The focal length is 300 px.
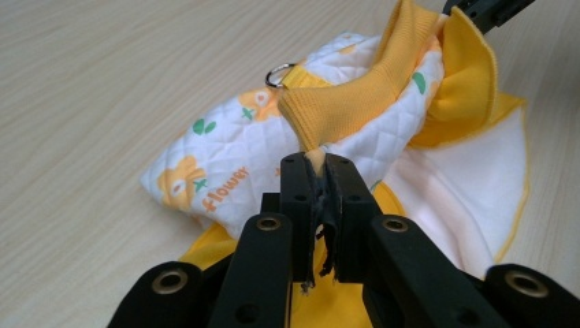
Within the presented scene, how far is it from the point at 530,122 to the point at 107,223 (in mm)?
294

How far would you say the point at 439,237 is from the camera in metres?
0.17

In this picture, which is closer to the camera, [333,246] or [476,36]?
[333,246]

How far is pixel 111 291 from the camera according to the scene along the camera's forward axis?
148 millimetres

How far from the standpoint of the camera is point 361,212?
7.6 cm

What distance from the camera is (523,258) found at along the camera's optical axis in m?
0.16

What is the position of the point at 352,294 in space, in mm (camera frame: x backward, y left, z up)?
(-142, -30, -63)

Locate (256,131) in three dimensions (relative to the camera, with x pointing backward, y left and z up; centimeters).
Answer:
(-16.2, 1.8, 1.8)

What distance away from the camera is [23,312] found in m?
0.14

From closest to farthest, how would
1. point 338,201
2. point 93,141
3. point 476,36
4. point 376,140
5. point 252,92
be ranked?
1. point 338,201
2. point 376,140
3. point 476,36
4. point 252,92
5. point 93,141

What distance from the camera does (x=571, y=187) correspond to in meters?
0.19

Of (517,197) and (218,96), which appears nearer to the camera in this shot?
(517,197)

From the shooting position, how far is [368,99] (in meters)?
0.11

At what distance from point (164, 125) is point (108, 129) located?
39 mm

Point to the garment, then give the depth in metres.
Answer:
[240,149], 0.158 metres

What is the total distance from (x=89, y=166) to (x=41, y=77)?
0.355 ft

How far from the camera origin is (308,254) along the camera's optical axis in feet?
0.26

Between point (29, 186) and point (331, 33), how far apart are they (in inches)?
10.15
